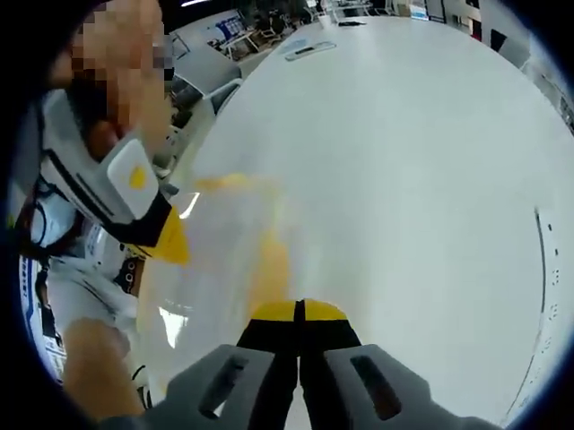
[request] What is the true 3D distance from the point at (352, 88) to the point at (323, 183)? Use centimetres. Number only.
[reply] 21.1
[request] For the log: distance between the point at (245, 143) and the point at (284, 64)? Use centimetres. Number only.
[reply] 36.2
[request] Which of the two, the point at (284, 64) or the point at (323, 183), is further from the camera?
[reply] point at (284, 64)
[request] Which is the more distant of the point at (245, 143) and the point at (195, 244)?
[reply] point at (245, 143)
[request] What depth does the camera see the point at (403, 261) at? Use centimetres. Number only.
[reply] 14.3
